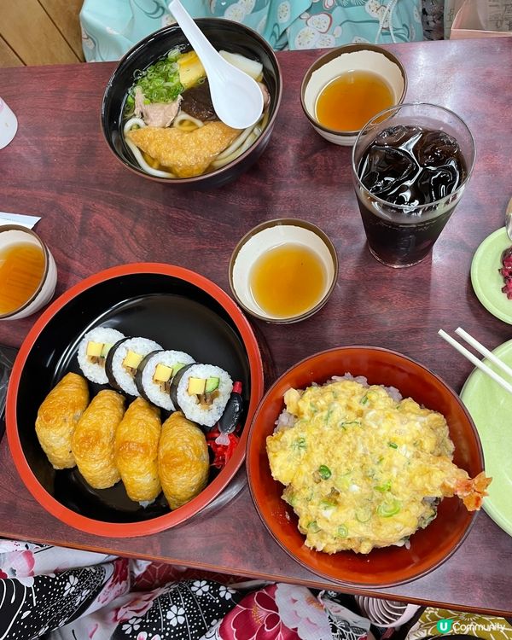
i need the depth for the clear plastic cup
549 millimetres.
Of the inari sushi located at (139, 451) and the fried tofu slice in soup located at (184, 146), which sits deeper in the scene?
The fried tofu slice in soup.
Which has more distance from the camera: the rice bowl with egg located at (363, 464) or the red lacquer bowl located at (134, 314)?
The red lacquer bowl.
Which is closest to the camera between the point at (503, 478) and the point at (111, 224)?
The point at (503, 478).
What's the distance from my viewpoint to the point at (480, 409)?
558 millimetres.
